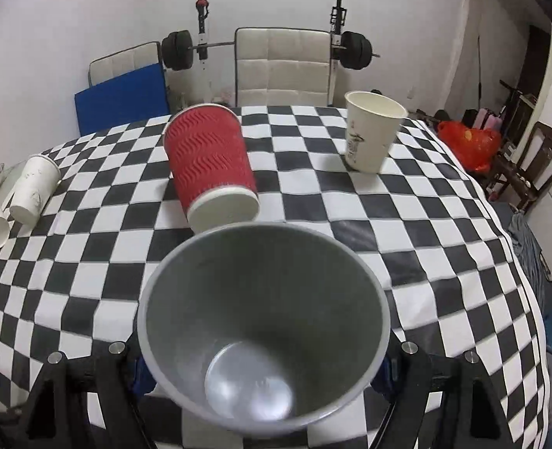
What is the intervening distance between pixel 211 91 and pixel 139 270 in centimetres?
203.3

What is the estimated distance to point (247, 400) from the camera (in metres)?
0.104

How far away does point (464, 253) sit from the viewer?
21.1 cm

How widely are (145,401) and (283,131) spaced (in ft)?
1.160

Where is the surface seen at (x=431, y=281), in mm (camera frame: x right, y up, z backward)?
(149, -52, -189)

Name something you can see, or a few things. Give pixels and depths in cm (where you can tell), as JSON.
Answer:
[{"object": "barbell rack", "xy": [202, 30]}, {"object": "grey metal cup", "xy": [264, 320], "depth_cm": 12.6}, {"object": "red ribbed cup", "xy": [212, 169], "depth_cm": 17.4}]

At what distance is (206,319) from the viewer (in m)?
0.110

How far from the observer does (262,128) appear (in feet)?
1.098

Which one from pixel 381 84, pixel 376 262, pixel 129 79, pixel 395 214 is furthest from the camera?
pixel 381 84

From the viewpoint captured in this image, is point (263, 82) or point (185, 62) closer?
point (263, 82)

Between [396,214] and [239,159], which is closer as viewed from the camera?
[239,159]

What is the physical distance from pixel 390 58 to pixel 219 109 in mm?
2392

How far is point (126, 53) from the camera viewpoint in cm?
72.2

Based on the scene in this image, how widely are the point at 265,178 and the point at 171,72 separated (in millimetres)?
2032

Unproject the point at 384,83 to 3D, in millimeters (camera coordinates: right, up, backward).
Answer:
(1100, 1406, -1917)

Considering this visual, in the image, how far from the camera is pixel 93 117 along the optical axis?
0.754m

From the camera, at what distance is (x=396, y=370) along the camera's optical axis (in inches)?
2.59

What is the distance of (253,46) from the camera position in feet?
2.480
